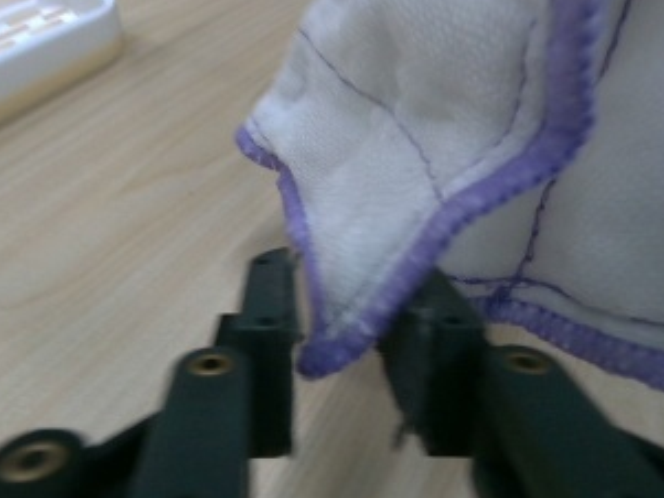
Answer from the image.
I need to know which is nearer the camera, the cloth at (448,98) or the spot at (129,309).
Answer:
cloth at (448,98)
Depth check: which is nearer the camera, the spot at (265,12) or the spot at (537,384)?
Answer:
spot at (537,384)
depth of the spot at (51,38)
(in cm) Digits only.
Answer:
21.7
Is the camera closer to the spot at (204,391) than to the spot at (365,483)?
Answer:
Yes.
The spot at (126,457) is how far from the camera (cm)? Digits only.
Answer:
6.4
